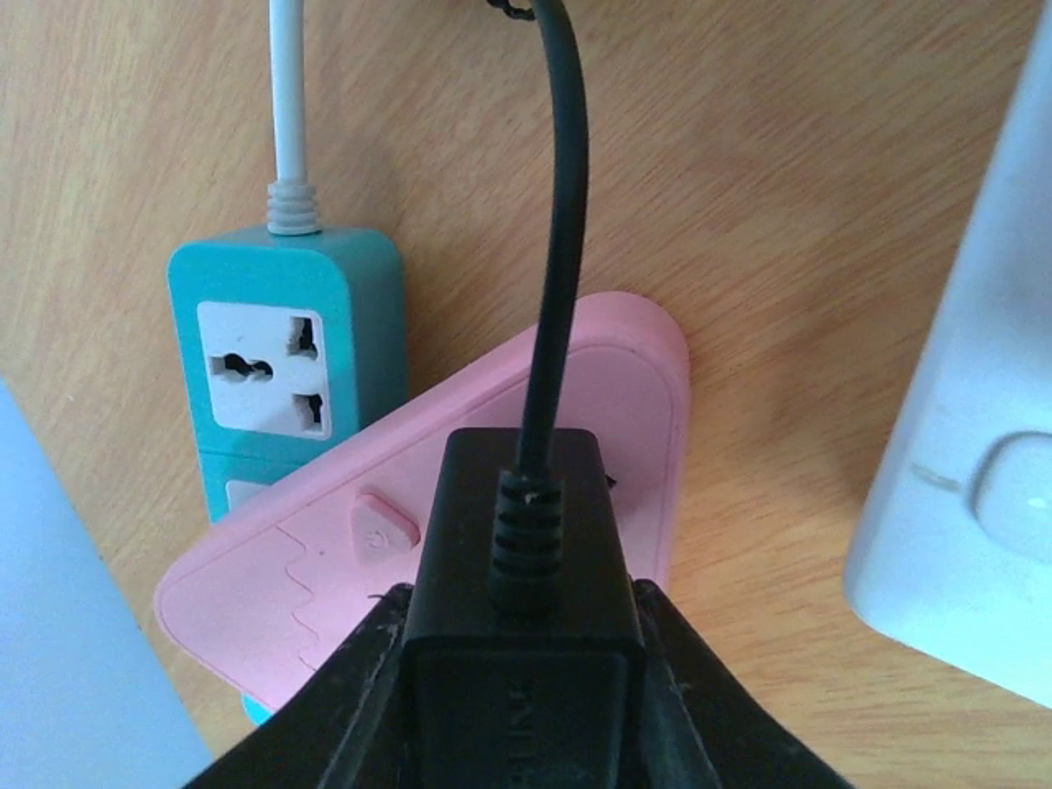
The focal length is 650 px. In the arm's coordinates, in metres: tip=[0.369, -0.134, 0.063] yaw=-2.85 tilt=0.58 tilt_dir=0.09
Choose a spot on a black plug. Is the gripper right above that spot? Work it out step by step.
Black plug: pixel (520, 699)
Spot straight below the gripper: (616, 526)
Error right in the picture ≈ 0.012 m (as if seen from straight overhead; perspective puts the point's pixel left of the landing spot)
Error up in the picture ≈ 0.010 m (as if seen from straight overhead; perspective puts the point's pixel below the landing spot)
Picture right, in the arm's axes = (cos(yaw), sin(yaw)) = (cos(-2.85), sin(-2.85)) = (-0.958, -0.287)
Picture up, in the arm's axes = (-sin(yaw), cos(yaw)) = (0.287, -0.958)
Move = error right × picture right + error up × picture up = 0.012 × (-0.958, -0.287) + 0.010 × (0.287, -0.958) = (-0.009, -0.013) m
New position = tip + move = (0.369, -0.134) + (-0.009, -0.013) = (0.360, -0.147) m
Distance to move = √((-0.009)² + (-0.013)²) = 0.016 m
Lined up (within 0.02 m)? 0.016 < 0.02, so yes
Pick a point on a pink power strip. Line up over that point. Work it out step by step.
Pink power strip: pixel (260, 600)
Spot straight below the gripper: (616, 526)
Error right in the picture ≈ -0.072 m
Error up in the picture ≈ -0.028 m
Picture right, in the arm's axes = (cos(yaw), sin(yaw)) = (cos(-2.85), sin(-2.85)) = (-0.958, -0.287)
Picture up, in the arm's axes = (-sin(yaw), cos(yaw)) = (0.287, -0.958)
Move = error right × picture right + error up × picture up = -0.072 × (-0.958, -0.287) + (-0.028) × (0.287, -0.958) = (0.061, 0.047) m
New position = tip + move = (0.369, -0.134) + (0.061, 0.047) = (0.430, -0.087) m
Distance to move = √(0.061² + 0.047²) = 0.077 m
Lined up before the move (within 0.02 m)? 0.077 ≥ 0.02, so no
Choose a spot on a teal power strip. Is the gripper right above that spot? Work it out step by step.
Teal power strip: pixel (290, 321)
Spot straight below the gripper: (616, 526)
Error right in the picture ≈ -0.077 m
Error up in the picture ≈ 0.031 m
Picture right, in the arm's axes = (cos(yaw), sin(yaw)) = (cos(-2.85), sin(-2.85)) = (-0.958, -0.287)
Picture up, in the arm's axes = (-sin(yaw), cos(yaw)) = (0.287, -0.958)
Move = error right × picture right + error up × picture up = -0.077 × (-0.958, -0.287) + 0.031 × (0.287, -0.958) = (0.083, -0.008) m
New position = tip + move = (0.369, -0.134) + (0.083, -0.008) = (0.452, -0.142) m
Distance to move = √(0.083² + (-0.008)²) = 0.083 m
Lined up (within 0.02 m)? 0.083 ≥ 0.02, so no
